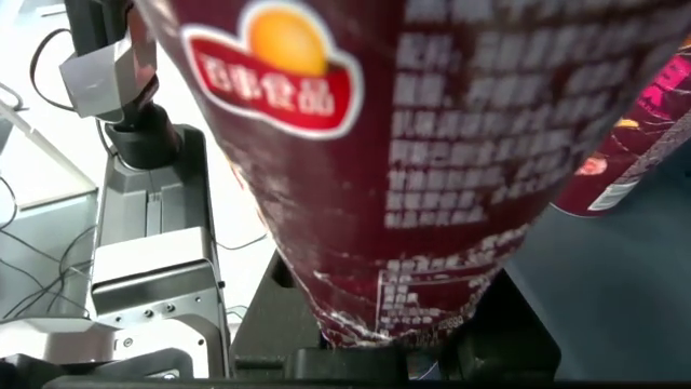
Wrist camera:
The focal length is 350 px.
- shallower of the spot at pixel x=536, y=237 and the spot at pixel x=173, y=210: The spot at pixel x=536, y=237
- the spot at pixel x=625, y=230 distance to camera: 28cm
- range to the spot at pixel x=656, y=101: 21cm
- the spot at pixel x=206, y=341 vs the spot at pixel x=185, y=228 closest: The spot at pixel x=206, y=341
